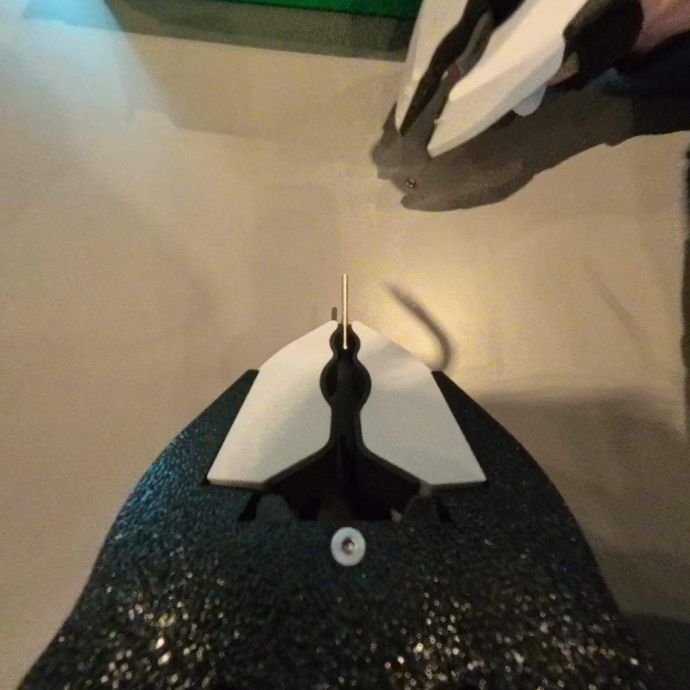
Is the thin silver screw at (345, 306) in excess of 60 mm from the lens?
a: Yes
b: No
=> a
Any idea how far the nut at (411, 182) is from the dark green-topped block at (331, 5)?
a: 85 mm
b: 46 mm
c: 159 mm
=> c
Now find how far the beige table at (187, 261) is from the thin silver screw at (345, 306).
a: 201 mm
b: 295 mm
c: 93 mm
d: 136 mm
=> c
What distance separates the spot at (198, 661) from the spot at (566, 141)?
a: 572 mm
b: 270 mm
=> b
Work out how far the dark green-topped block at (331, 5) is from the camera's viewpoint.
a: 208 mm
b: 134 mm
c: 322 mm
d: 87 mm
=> a
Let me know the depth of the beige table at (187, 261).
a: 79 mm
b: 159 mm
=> b
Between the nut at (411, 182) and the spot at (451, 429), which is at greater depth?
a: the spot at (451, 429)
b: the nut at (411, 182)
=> b
